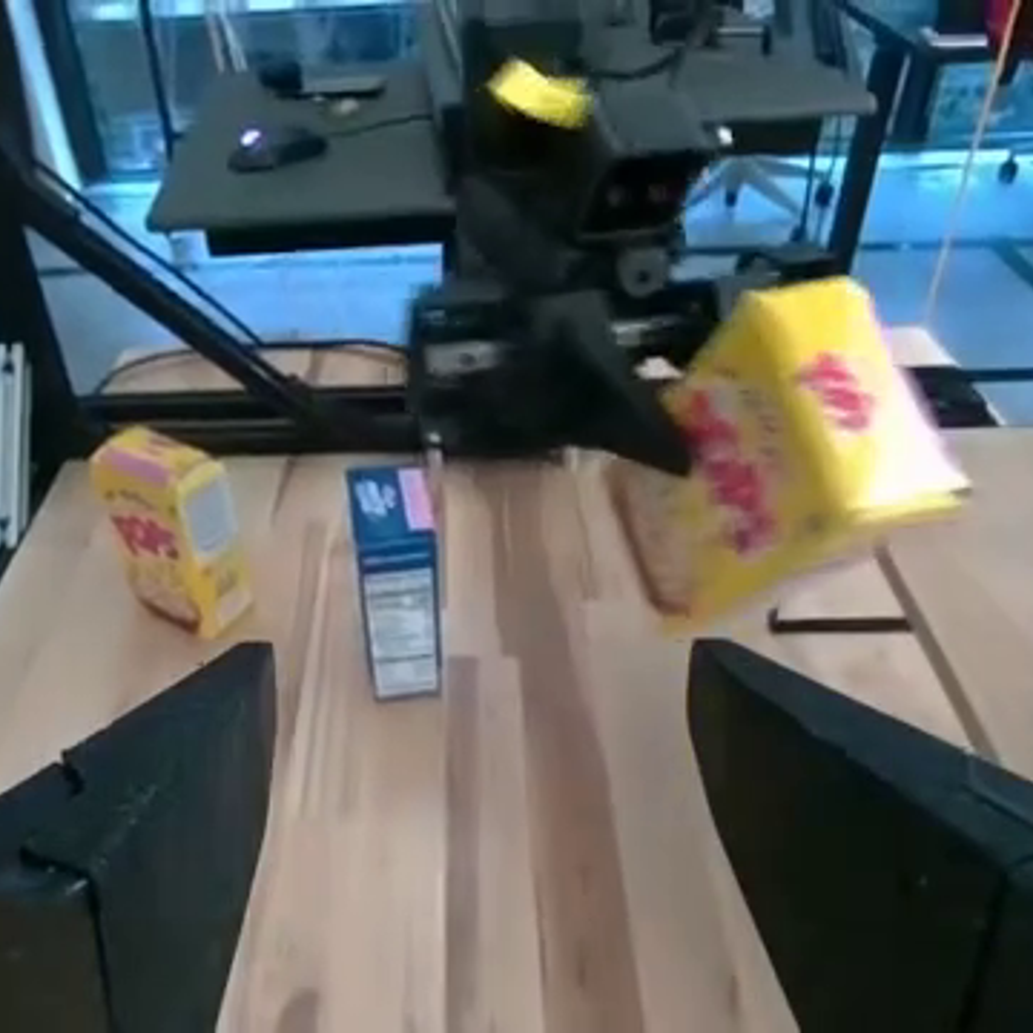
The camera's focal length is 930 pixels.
Along its longest axis, how long is the yellow cereal box near <162, 483>?
=> around 0.140 metres
please estimate depth for the yellow cereal box near <162, 483>
=> around 0.530 metres
